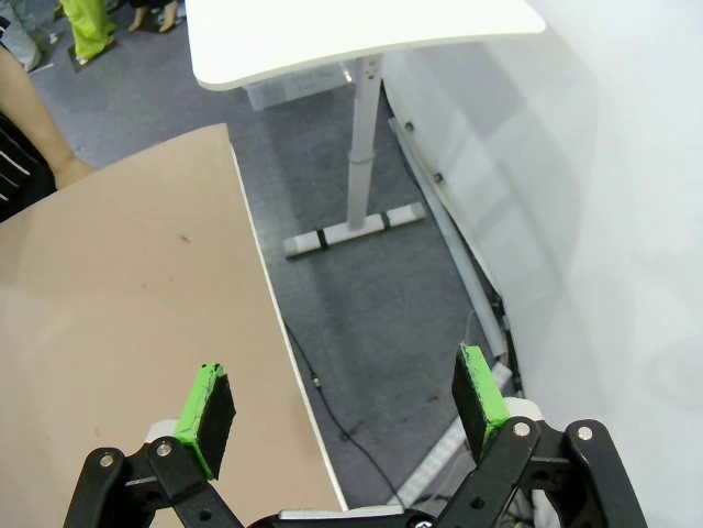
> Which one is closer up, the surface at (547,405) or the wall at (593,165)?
the wall at (593,165)
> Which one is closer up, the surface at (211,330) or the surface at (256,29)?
the surface at (211,330)
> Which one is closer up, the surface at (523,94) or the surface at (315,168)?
the surface at (523,94)
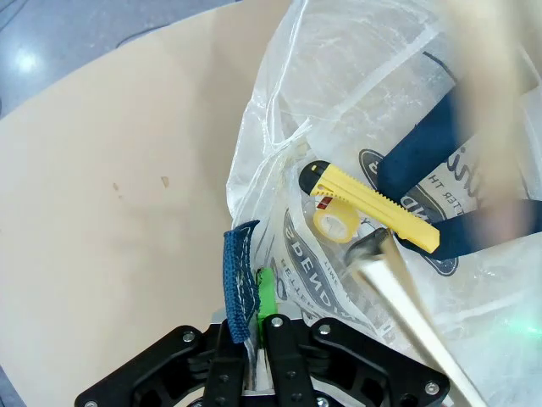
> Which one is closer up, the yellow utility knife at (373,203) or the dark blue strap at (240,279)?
the dark blue strap
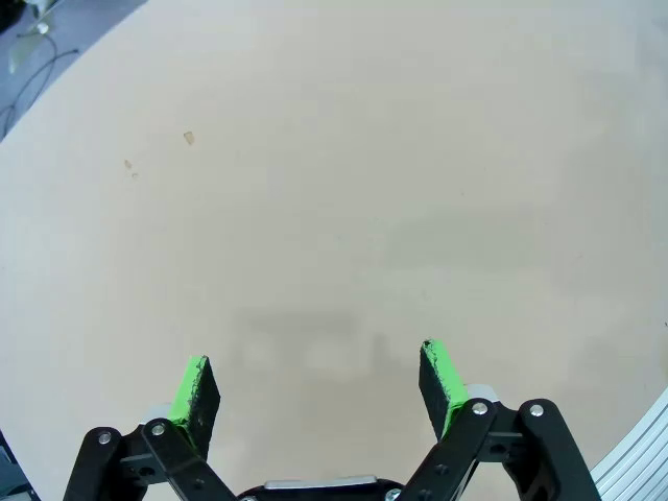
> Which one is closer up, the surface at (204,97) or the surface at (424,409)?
the surface at (424,409)
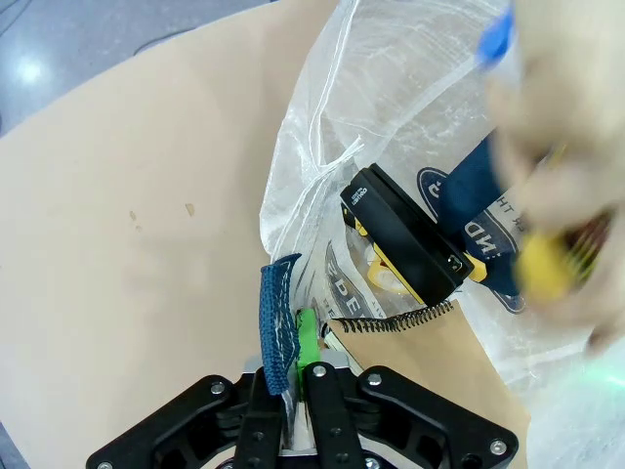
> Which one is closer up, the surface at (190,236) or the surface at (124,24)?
the surface at (190,236)
